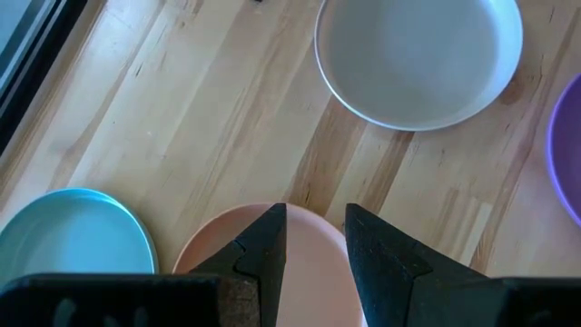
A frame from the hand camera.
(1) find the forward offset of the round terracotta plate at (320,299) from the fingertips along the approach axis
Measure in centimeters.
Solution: 12
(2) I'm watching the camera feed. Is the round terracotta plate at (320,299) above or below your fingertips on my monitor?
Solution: Below.
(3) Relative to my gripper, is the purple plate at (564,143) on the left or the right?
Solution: right
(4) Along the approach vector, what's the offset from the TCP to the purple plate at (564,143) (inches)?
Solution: 6
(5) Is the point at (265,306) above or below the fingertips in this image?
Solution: Below.
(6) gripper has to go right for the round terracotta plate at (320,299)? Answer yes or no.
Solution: Yes.
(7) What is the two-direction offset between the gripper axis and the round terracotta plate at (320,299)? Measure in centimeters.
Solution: 1 right and 15 down
